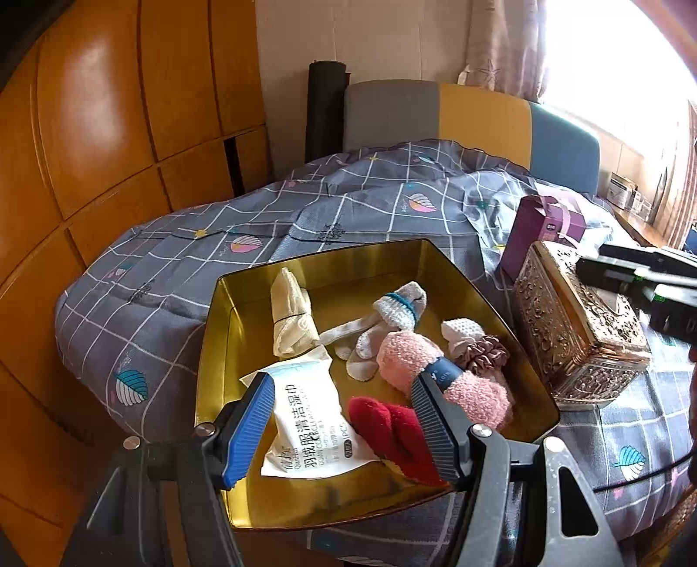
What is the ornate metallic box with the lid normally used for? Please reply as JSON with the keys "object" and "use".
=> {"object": "ornate lidded box", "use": "storing small items"}
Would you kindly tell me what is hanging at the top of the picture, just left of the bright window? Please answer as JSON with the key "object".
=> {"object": "curtain"}
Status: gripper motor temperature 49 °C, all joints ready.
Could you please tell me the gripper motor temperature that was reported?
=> The reported gripper motor temperature is 49 °C.
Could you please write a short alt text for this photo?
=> Black robot grippers reach towards a gold tray of rolled-up soft items and a white packet on a bed.
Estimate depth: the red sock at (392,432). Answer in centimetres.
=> 17.5 cm
